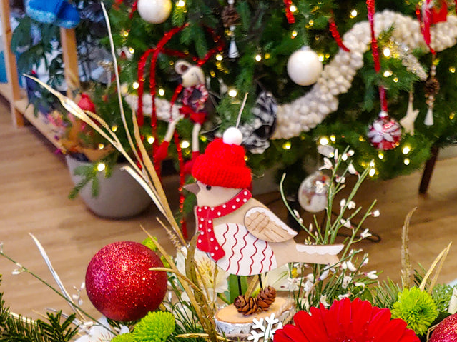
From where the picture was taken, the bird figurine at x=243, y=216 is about 102.7 cm away.
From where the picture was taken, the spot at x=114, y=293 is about 103.6 cm away.
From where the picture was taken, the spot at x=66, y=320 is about 110.9 cm away.
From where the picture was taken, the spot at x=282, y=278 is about 109.8 cm away.
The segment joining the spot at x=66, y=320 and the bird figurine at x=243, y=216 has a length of 18.4 cm.
